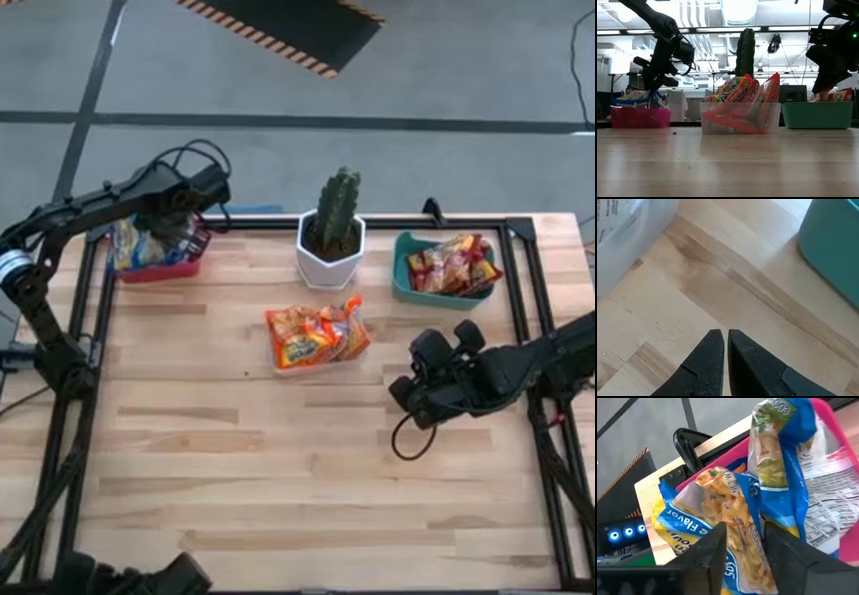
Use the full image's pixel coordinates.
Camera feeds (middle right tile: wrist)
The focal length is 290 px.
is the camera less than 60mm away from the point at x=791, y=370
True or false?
False.
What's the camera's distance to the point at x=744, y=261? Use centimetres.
Looks like 24.4cm.
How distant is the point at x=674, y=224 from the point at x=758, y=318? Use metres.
Around 0.103m.
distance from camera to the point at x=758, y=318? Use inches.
8.9in from the camera.
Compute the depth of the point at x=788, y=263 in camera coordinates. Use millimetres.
253mm or so.
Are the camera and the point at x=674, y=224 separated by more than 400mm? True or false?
False.
